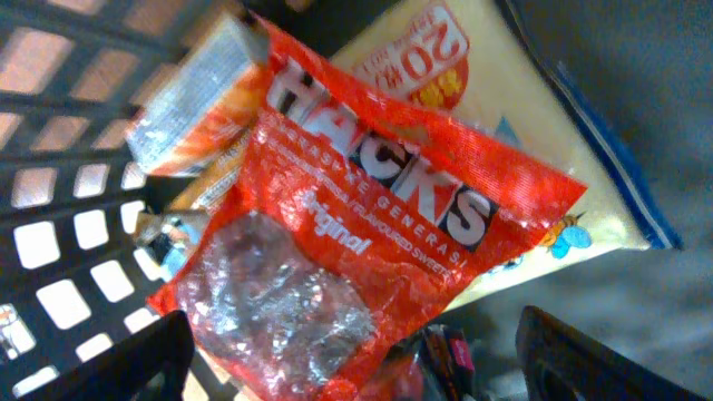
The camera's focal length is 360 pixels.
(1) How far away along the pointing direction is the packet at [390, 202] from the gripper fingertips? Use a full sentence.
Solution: For the fingertips to be even with the packet at [390, 202], the arm must advance 3.6 cm.
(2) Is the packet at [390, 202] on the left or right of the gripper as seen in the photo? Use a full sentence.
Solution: Aligning the TCP with the packet at [390, 202] requires a shift to the right.
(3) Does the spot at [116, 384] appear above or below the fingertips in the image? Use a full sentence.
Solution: In the image, the spot at [116, 384] is below the fingertips.
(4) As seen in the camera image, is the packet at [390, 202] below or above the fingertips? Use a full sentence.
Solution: In the camera image, the packet at [390, 202] is above the fingertips.
